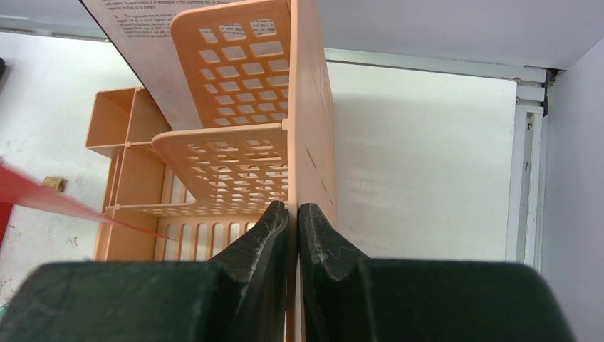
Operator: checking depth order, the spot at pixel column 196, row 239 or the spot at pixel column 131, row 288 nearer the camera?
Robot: I'd say the spot at pixel column 131, row 288.
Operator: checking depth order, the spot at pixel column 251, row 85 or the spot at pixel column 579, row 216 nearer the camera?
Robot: I'd say the spot at pixel column 251, row 85.
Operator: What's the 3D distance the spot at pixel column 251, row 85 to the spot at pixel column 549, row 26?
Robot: ~36.4 centimeters
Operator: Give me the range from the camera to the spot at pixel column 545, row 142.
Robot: 40.3 centimeters.
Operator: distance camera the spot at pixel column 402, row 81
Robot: I'd say 44.5 centimeters.
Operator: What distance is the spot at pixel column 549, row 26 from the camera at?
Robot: 36.2 centimeters from the camera.
